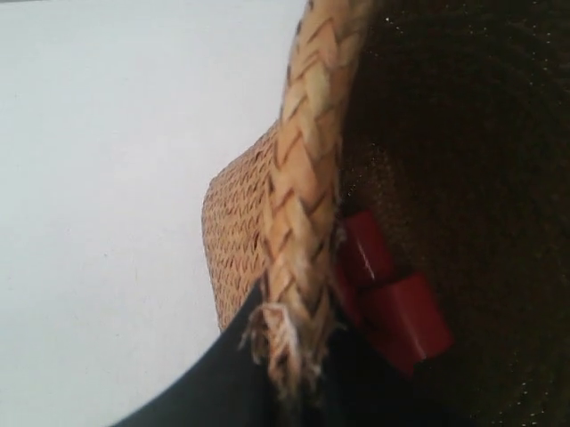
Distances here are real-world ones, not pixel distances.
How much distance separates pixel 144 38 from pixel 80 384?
15.69 inches

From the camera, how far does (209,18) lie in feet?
1.934

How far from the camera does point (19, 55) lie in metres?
0.490

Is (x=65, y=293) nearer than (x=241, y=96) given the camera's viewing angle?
Yes

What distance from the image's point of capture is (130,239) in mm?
393

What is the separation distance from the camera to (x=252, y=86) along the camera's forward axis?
21.05 inches

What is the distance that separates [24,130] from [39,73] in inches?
3.24

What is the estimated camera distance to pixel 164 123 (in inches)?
18.76

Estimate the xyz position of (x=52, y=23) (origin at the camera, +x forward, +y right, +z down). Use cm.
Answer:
(52.7, -27.4, -20.3)

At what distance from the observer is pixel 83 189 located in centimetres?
41.3

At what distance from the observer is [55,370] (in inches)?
12.68

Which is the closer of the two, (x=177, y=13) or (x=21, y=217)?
(x=21, y=217)

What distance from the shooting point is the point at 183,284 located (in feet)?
1.244

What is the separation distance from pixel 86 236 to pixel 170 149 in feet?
0.401

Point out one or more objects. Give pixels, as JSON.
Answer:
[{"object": "red blocks", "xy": [401, 311]}]

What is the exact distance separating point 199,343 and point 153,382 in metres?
0.043

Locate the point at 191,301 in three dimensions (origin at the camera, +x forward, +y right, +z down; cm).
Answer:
(37.2, -7.8, 9.1)

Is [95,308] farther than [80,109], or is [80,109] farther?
[80,109]
